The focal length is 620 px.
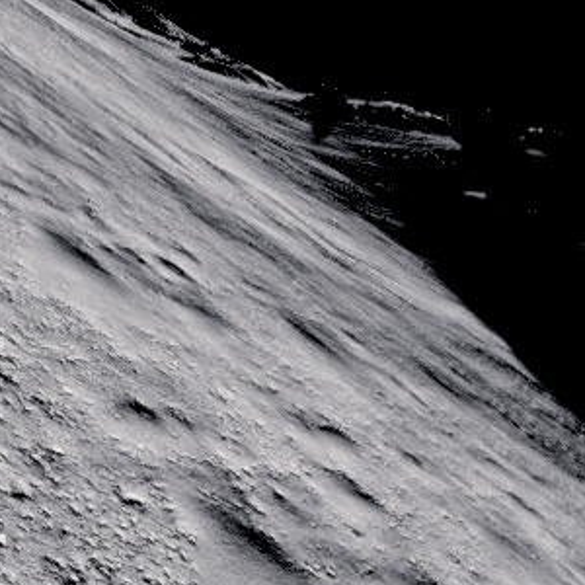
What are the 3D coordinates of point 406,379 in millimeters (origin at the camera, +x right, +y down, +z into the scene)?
(2019, 1609, 11327)

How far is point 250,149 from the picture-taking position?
1152 inches

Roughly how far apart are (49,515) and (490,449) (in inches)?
345

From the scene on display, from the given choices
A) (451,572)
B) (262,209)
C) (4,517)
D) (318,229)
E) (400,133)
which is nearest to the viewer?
(4,517)

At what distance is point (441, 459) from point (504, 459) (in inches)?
103

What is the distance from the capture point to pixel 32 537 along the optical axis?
305cm

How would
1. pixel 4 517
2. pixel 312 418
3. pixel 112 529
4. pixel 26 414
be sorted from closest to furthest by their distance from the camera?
pixel 4 517
pixel 112 529
pixel 26 414
pixel 312 418

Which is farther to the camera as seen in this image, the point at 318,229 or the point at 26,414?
the point at 318,229

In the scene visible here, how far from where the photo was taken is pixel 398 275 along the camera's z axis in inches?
866

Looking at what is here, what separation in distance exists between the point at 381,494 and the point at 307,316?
497 cm

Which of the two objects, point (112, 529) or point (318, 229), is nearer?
point (112, 529)

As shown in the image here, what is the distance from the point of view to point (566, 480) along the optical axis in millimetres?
11918

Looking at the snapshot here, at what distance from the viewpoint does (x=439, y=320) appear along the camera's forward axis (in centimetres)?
1930

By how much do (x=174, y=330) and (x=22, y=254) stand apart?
5.65ft

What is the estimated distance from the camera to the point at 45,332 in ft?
16.3

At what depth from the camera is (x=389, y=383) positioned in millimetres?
10328

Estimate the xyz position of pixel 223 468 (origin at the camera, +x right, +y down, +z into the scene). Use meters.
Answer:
(-0.56, 1.41, 4.80)

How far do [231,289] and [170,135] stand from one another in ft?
40.8

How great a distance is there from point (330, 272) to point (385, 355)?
16.3 feet

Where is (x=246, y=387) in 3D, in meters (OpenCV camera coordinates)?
(-0.50, 1.03, 6.54)

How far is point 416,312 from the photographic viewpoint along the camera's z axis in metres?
18.6

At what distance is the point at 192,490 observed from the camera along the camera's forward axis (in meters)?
4.29

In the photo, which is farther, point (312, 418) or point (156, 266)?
point (156, 266)
